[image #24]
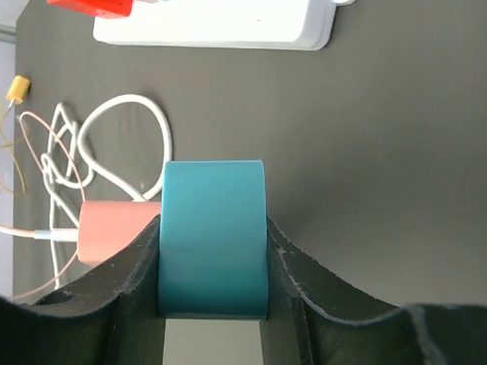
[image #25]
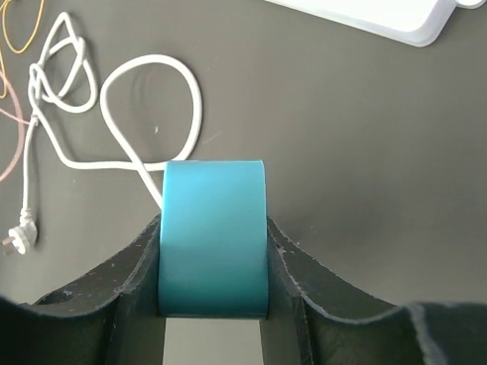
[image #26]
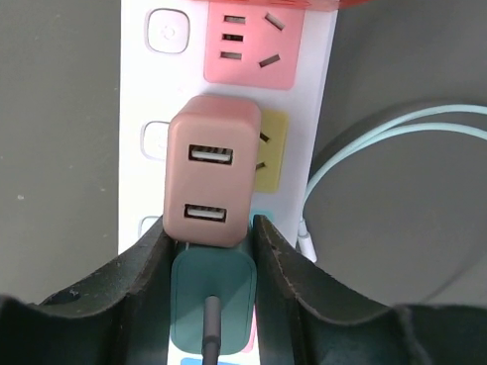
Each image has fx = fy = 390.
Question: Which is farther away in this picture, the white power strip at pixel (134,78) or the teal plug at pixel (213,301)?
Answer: the white power strip

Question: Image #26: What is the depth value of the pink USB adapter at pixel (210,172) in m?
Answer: I'd estimate 0.113 metres.

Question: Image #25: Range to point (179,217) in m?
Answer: Roughly 0.112 metres.

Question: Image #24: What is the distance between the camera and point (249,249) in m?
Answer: Looks like 0.109 metres.

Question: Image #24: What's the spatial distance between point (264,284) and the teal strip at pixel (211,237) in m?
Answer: Just about 0.019 metres.

